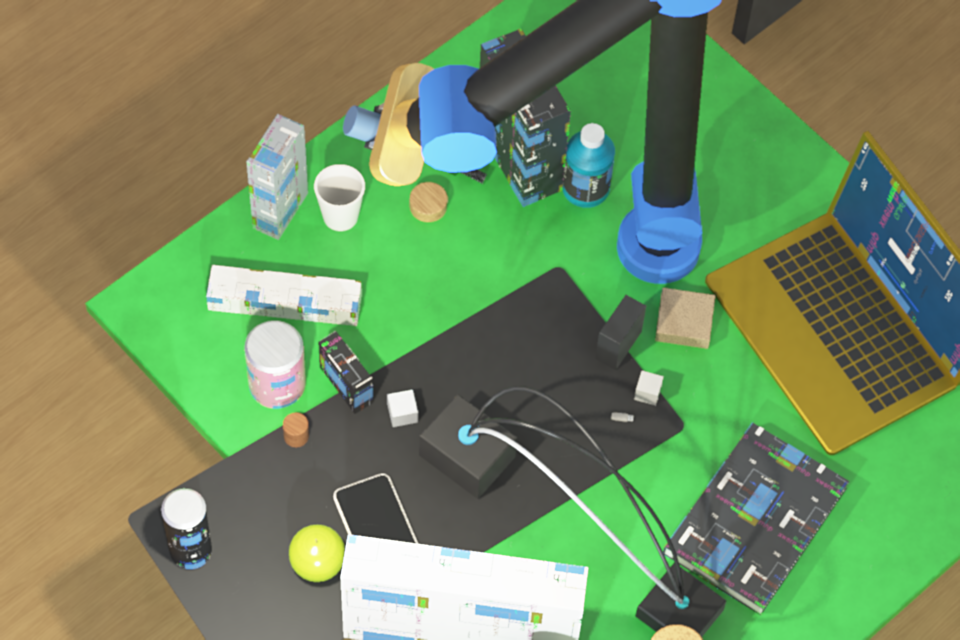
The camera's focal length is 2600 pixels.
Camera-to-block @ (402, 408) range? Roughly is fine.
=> 3.3 m.
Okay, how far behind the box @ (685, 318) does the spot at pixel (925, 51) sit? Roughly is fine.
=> 1.0 m.
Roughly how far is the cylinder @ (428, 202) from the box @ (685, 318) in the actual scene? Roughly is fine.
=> 0.4 m.
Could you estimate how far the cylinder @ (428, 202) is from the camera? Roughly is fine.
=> 3.5 m.
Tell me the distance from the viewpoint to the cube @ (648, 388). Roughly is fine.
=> 3.4 m.
